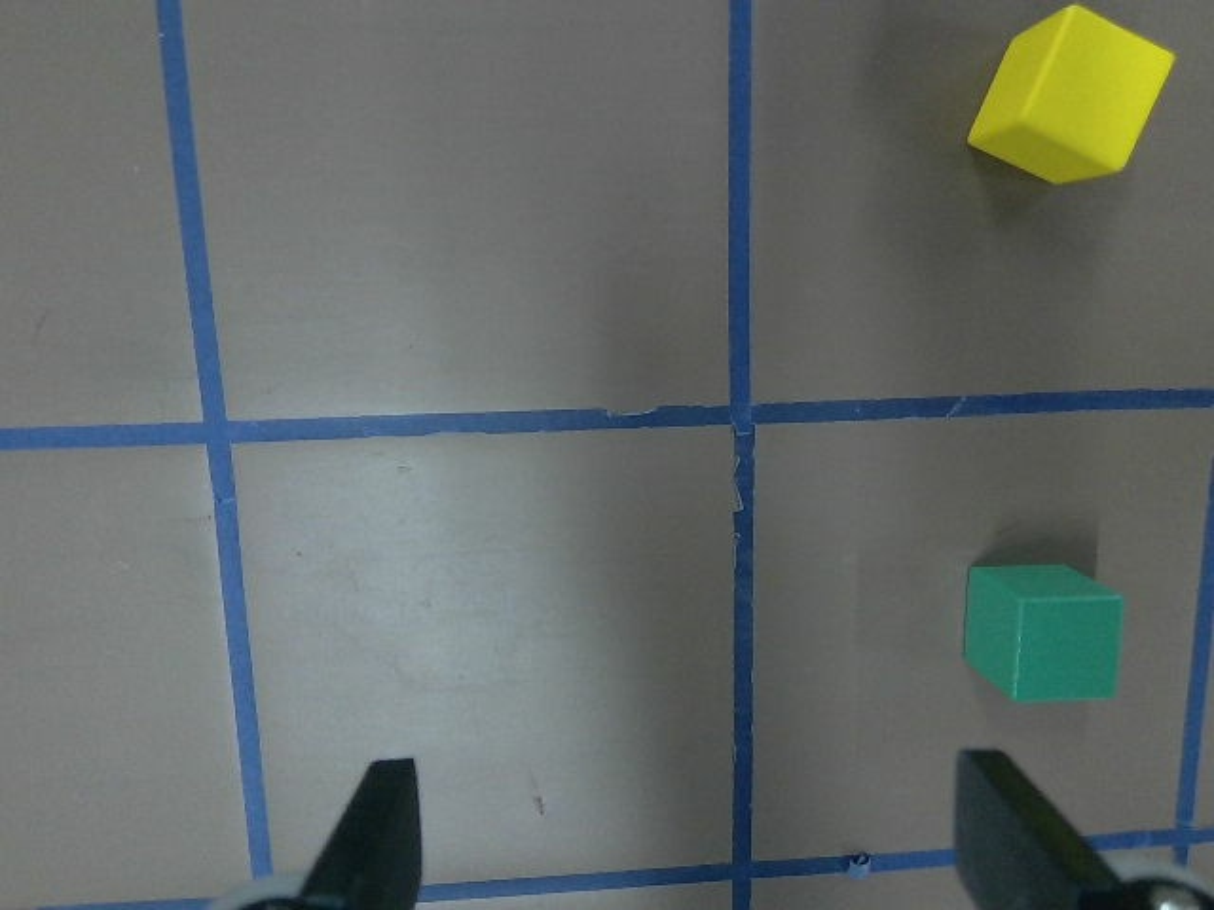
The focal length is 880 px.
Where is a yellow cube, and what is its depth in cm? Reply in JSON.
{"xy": [1072, 93], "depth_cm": 35.0}
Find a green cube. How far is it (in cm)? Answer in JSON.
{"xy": [1042, 630], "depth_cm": 39.1}
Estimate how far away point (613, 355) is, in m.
0.406
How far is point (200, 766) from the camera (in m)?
0.429
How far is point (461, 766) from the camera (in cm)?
43.8
